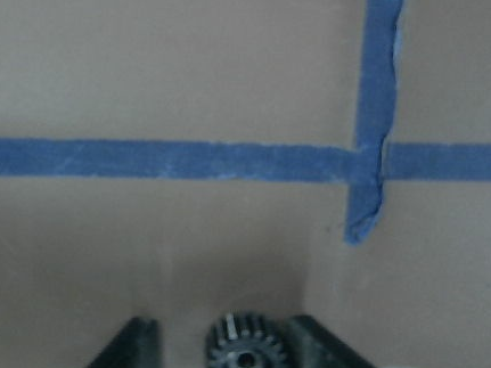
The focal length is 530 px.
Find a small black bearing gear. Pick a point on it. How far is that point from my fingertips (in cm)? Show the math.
Where the fingertips would meet: pixel (218, 336), depth ≈ 16.0 cm
Small black bearing gear: pixel (246, 356), depth ≈ 14.1 cm
Forward = object depth − fingertip depth = 14.1 − 16.0 = -1.9 cm
Right of the fingertips ≈ 0.6 cm
Down from the fingertips ≈ -0.2 cm
Straight-line distance = √(forward² + right² + down²) = √((-1.9)² + 0.6² + (-0.2)²) = 2.0 cm
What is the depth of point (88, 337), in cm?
14.4
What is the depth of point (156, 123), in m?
0.134
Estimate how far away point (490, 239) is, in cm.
14.2
